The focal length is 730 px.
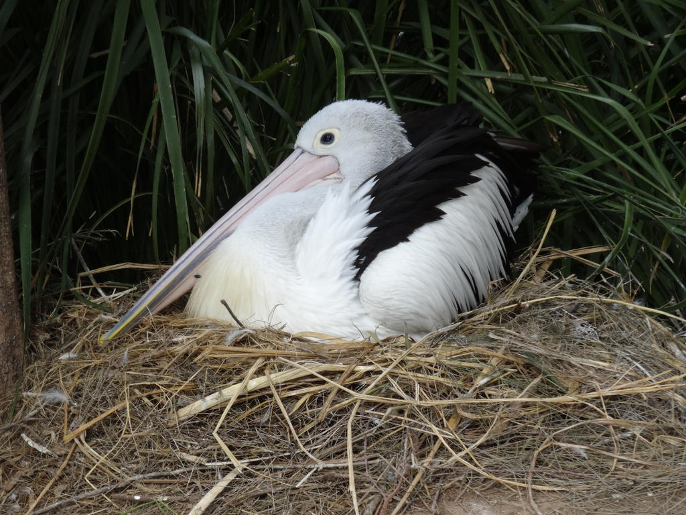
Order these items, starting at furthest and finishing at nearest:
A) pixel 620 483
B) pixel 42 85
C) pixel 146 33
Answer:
pixel 146 33, pixel 42 85, pixel 620 483

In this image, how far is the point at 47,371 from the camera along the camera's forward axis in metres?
2.41

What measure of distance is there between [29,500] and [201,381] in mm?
580

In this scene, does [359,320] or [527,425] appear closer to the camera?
[527,425]

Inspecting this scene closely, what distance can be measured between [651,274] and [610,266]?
0.19m

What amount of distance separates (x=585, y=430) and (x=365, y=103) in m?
1.47

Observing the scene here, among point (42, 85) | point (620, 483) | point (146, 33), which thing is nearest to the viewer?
point (620, 483)

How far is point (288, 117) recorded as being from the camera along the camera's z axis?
9.89 ft

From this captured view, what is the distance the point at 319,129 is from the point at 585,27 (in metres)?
1.09

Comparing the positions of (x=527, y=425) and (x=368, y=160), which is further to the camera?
(x=368, y=160)

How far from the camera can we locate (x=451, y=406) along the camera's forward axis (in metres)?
2.14

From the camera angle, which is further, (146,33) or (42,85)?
(146,33)

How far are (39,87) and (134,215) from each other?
0.87 metres

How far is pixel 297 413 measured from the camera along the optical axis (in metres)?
2.16

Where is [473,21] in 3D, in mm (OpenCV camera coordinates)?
(581, -1048, 3258)

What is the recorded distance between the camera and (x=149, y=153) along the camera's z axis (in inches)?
116

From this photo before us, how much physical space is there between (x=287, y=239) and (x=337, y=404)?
0.74m

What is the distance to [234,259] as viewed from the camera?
2637 mm

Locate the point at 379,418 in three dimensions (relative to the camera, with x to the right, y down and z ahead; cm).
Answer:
(10, 46, 211)

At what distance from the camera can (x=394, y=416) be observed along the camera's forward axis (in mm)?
2092

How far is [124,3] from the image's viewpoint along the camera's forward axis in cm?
245

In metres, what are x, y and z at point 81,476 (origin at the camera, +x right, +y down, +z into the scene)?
(-0.73, 0.61, 2.06)

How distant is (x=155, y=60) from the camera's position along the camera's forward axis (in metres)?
2.45
